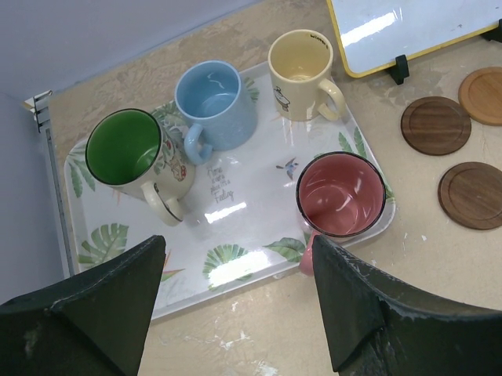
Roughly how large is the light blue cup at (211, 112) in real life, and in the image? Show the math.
Physical size ≈ 12.3 cm
Edges: (190, 68), (230, 149)
Size in the image = sqrt((230 - 190)^2 + (149 - 68)^2) = 90 px
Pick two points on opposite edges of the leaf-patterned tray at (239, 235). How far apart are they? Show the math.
Physical size ≈ 45.0 cm
Edges: (76, 251), (358, 130)
Size in the image = sqrt((358 - 76)^2 + (251 - 130)^2) = 307 px
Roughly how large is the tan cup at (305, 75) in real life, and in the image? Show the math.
Physical size ≈ 11.7 cm
Edges: (297, 29), (313, 117)
Size in the image = sqrt((313 - 297)^2 + (117 - 29)^2) = 89 px
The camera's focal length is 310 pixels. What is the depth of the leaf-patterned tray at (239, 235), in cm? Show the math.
Distance from the camera = focal length * physical size / size in the image = 310 * 45.0 / 307 = 45.4 cm
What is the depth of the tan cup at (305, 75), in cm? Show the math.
Distance from the camera = focal length * physical size / size in the image = 310 * 11.7 / 89 = 40.8 cm
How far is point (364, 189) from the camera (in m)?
0.34
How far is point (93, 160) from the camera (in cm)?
37.7
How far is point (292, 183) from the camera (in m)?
0.43
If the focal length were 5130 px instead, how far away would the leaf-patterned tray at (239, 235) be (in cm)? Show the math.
Distance from the camera = focal length * physical size / size in the image = 5130 * 45.0 / 307 = 752.0 cm
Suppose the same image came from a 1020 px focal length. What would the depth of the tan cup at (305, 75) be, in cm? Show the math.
Distance from the camera = focal length * physical size / size in the image = 1020 * 11.7 / 89 = 134.1 cm
